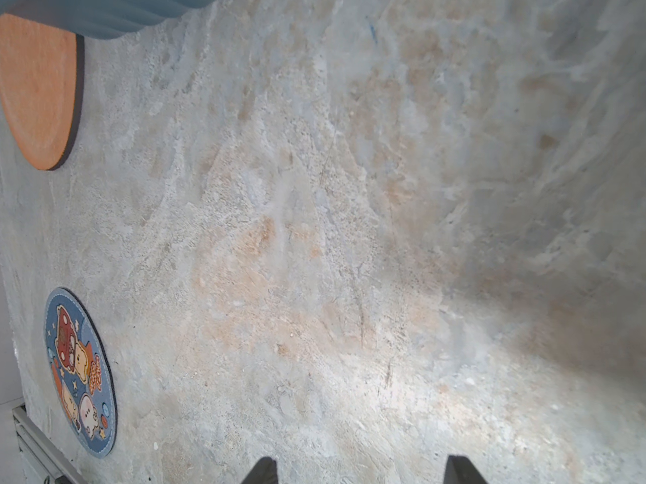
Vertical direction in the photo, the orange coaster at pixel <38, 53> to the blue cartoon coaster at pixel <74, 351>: down.
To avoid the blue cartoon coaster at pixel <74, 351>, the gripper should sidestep right.
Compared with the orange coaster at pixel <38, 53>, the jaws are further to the right in the image.
